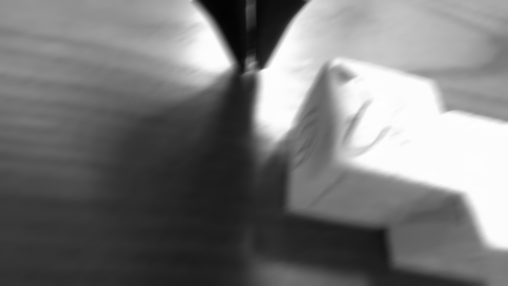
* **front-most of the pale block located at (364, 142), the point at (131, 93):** the pale block located at (364, 142)
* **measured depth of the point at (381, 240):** 7.2 centimetres
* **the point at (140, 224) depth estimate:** 6.3 centimetres
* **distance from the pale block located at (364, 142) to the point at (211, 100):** 5.3 centimetres
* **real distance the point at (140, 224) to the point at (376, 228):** 6.4 centimetres
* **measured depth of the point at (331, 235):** 7.0 centimetres
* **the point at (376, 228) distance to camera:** 7.4 centimetres
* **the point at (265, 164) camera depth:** 7.8 centimetres
